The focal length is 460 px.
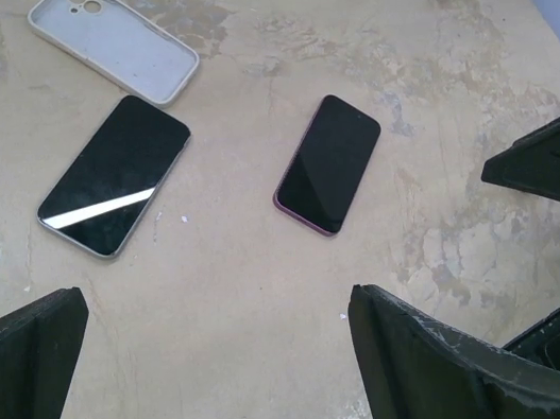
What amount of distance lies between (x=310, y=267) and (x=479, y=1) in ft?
1.597

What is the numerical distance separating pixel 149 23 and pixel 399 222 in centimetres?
31.6

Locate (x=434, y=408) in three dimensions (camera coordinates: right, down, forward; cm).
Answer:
(3.1, 4.0, 9.3)

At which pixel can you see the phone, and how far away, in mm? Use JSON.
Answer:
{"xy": [116, 175], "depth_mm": 372}

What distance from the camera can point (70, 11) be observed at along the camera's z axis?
42.0cm

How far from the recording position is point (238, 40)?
1.579 ft

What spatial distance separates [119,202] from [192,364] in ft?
0.469

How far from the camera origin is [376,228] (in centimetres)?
45.7

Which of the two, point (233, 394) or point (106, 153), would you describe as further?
point (106, 153)

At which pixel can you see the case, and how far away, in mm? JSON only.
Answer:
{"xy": [114, 39], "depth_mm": 424}

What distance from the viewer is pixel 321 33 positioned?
527mm

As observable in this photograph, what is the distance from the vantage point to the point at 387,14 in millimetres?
580

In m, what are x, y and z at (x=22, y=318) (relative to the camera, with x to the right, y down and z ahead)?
(-0.061, 0.026, 0.103)

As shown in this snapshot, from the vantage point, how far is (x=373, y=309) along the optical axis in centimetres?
13.2

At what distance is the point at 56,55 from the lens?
1.313ft

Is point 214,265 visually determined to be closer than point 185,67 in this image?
Yes

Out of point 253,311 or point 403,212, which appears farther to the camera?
point 403,212

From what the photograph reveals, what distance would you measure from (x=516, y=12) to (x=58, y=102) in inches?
24.95

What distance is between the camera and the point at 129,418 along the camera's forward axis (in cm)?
32.0
